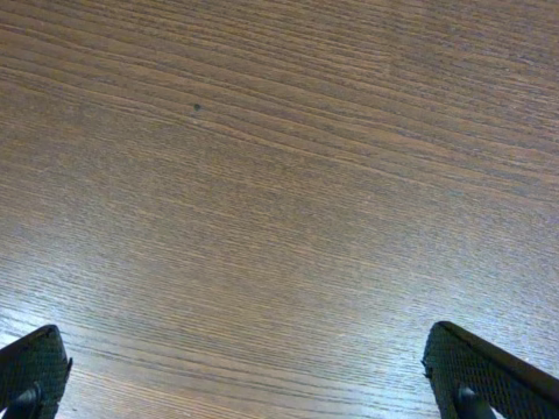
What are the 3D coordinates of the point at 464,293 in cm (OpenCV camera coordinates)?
(11.0, 5.1, 23.4)

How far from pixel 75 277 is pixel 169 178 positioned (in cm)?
9.3

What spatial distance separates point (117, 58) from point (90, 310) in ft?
0.52

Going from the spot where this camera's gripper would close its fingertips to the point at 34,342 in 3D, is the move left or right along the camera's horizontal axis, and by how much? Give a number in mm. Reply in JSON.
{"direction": "left", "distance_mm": 45}

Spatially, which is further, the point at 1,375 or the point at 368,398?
the point at 368,398

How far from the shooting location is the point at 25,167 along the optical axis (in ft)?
0.72

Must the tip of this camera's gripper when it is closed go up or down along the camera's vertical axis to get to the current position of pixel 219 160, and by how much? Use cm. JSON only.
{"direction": "up", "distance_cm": 6.3}

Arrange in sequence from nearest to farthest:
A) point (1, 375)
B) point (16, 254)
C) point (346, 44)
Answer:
1. point (1, 375)
2. point (346, 44)
3. point (16, 254)

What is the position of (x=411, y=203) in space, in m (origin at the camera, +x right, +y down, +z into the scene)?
(0.075, -0.004, 0.223)

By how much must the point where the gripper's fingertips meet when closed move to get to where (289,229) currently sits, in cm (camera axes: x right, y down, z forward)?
(1.4, -2.2, 13.2)

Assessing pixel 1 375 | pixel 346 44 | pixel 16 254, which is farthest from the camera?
pixel 16 254

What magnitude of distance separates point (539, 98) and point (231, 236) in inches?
7.29

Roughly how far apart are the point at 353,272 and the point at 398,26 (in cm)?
14.0

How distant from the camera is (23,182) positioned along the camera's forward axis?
223mm

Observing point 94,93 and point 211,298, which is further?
point 211,298

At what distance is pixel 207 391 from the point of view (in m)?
0.25

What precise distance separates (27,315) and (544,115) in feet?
1.11

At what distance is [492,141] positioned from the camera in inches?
8.51

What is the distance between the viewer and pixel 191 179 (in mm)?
222

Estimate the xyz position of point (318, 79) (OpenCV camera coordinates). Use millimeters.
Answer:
(21, -71, 210)

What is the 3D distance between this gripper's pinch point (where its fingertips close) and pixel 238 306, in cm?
14.7

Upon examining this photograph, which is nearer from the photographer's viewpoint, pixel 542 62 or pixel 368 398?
pixel 542 62

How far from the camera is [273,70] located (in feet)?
0.69

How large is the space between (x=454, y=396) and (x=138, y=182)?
19.3 centimetres

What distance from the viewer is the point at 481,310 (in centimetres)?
23.6

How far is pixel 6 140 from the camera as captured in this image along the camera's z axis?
218mm

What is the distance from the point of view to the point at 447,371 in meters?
0.09
